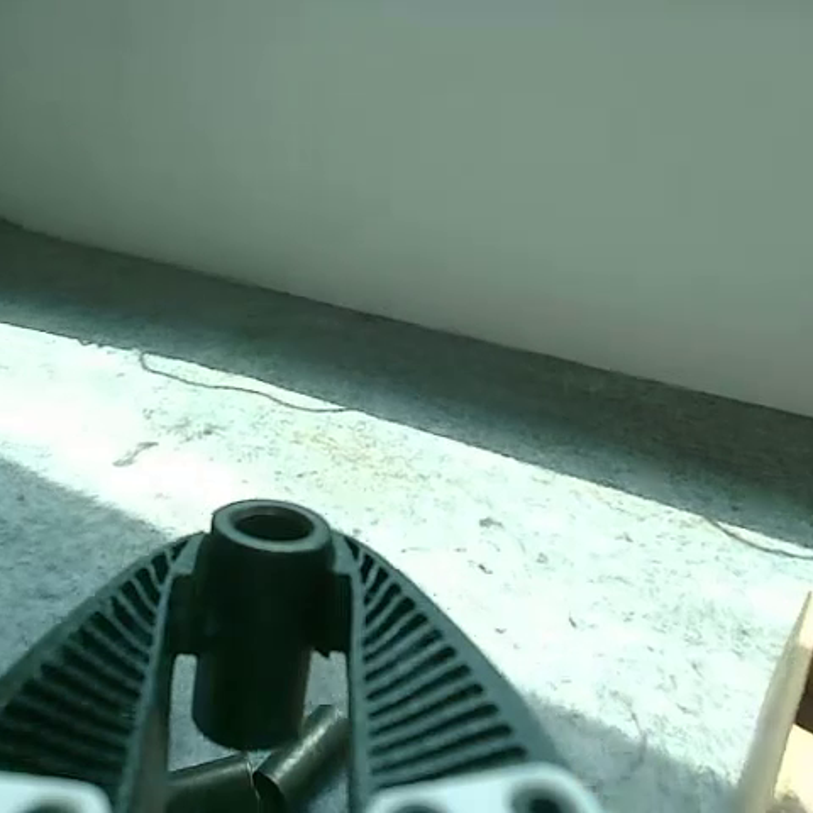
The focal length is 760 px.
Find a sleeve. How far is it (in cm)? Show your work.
Position in the image: (259, 619)
Edges: (257, 748), (279, 502)
Size in the image = √((279 − 257)² + (748 − 502)²) = 247 px
True size ≈ 3.9 cm
Distance from the camera = focal length × true size / size in the image = 760 × 3.9 / 247 = 12.0 cm
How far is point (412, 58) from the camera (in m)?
0.450
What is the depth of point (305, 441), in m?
0.418
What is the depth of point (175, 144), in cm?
57.1
